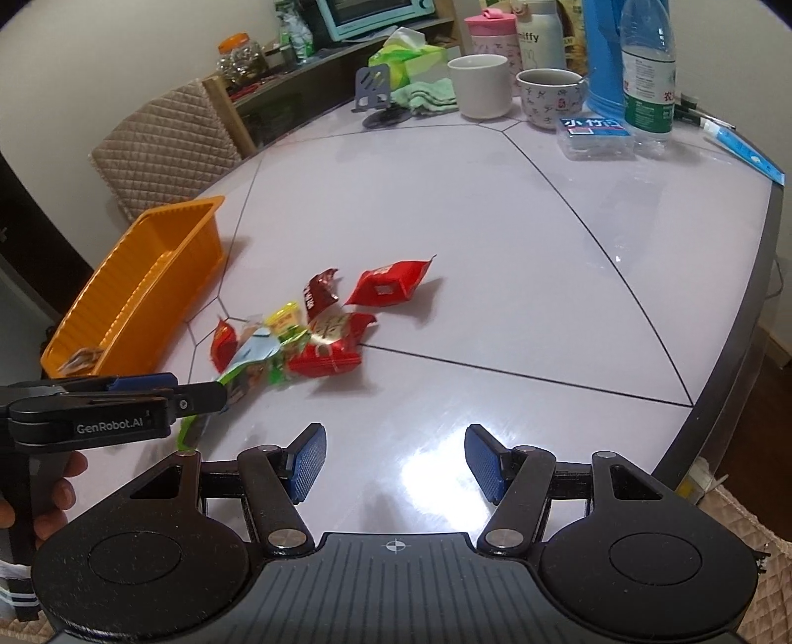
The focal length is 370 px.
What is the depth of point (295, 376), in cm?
27.7
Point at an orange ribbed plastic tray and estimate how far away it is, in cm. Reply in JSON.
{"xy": [147, 309], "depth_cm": 30.9}
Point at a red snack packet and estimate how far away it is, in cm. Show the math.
Location: (389, 285)
Opposite edges: (385, 266), (393, 304)
Span in the image = √((393 − 385)² + (304 − 266)²) = 39 px
Real span ≈ 2.9 cm
Depth = focal length × real span ÷ span in the image = 370 × 2.9 ÷ 39 = 27.5 cm
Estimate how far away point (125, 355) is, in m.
0.296
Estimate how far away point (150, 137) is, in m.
0.839
